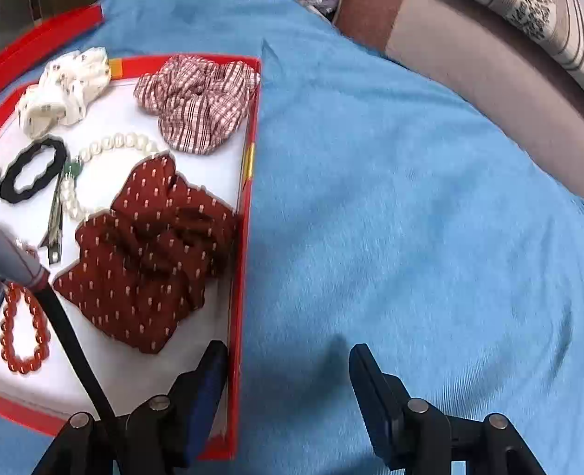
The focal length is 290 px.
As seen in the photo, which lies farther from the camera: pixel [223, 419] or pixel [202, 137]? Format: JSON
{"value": "pixel [202, 137]"}
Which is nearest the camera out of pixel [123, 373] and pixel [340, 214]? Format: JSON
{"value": "pixel [123, 373]"}
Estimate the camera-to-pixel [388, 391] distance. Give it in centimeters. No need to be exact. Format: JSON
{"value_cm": 8}
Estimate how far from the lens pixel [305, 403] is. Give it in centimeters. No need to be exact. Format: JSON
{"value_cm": 11}
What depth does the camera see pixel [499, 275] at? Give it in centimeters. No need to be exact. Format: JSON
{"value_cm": 17}
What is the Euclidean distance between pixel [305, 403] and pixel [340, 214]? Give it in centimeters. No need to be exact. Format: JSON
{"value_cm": 11}
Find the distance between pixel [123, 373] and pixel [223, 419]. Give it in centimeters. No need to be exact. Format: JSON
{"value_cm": 5}
